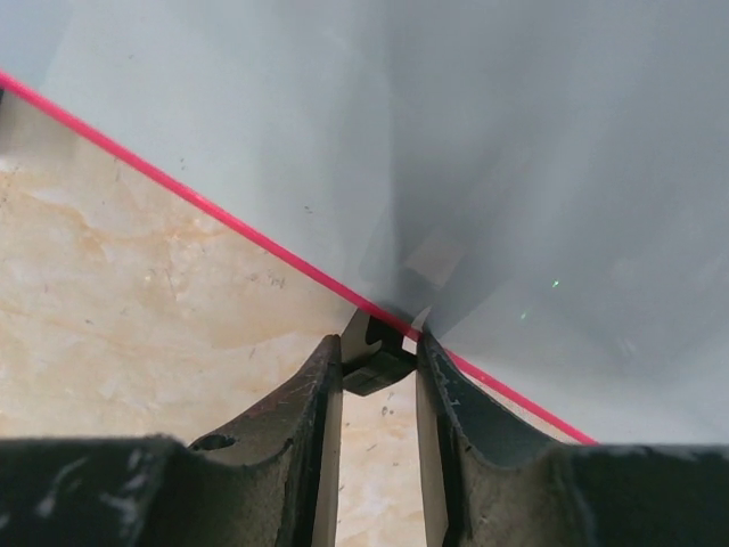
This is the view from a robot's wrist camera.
Need depth of the point at (x=416, y=318) from the camera. Round it.
17 centimetres
does the camera sit more than 30 centimetres from the point at (x=697, y=413)
True or false?
False
Is the point at (x=485, y=209) less than 9 centimetres out from the lens? True or false?
False
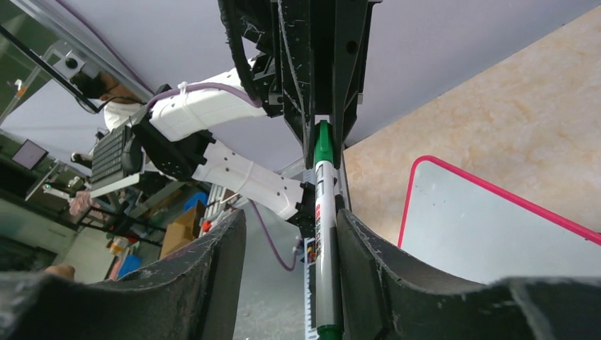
Need depth of the point at (x=340, y=234) from the camera. Round it.
12 centimetres
does the camera sit more than 39 centimetres from the point at (x=177, y=42)
True or false?
True
Is the point at (x=74, y=146) less than 600 centimetres out from the lens? True or false?
True
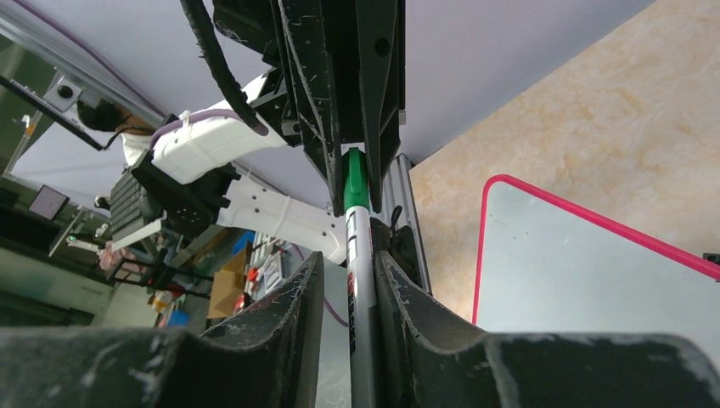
Need depth of the point at (x=549, y=314) from the camera. Round it.
28 centimetres
does the camera sit more than 100 centimetres from the point at (x=23, y=36)
True or false?
False
Is the point at (x=677, y=160) less than 100 centimetres out from the lens? True or false?
True
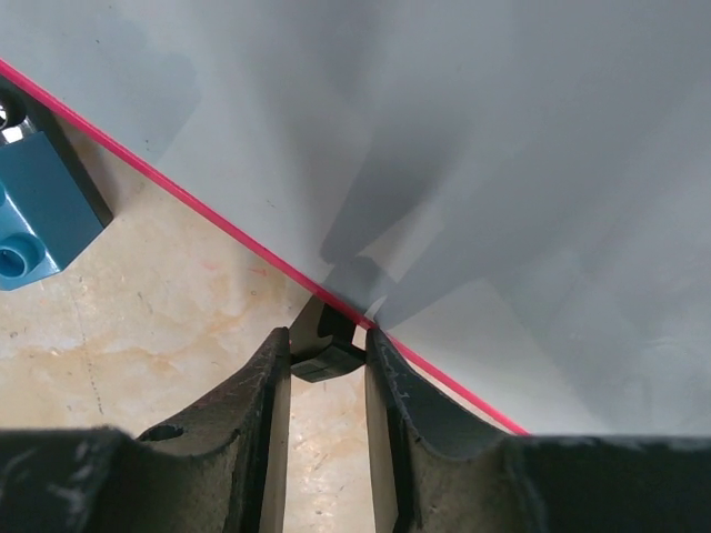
Need depth of the point at (x=667, y=318) from the camera. Round it.
17 centimetres
does the camera sit more than 7 centimetres from the point at (x=402, y=197)
True or false?
True
Is the point at (x=208, y=60) less than 5.3 centimetres out from the lens? True or false?
False
